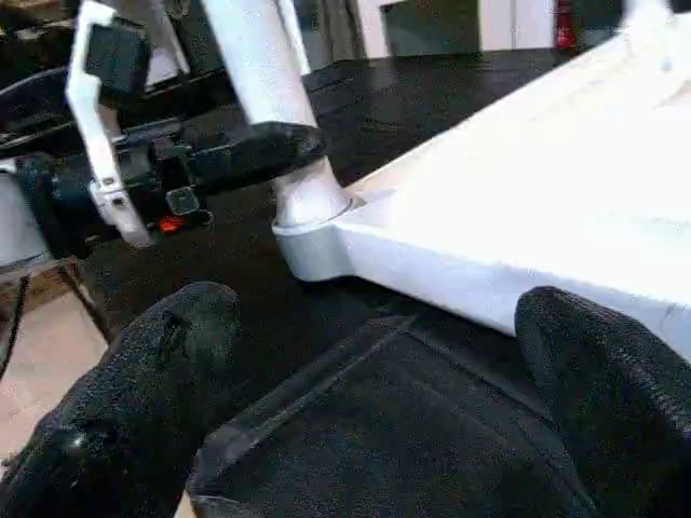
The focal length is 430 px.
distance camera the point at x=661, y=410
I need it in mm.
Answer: 55 millimeters.
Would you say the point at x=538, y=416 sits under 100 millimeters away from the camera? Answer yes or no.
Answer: No.
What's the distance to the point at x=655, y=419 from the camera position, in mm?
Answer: 55 millimeters.
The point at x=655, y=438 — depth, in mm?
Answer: 56 millimeters.
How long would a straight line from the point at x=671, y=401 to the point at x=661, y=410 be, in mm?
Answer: 2 millimeters.
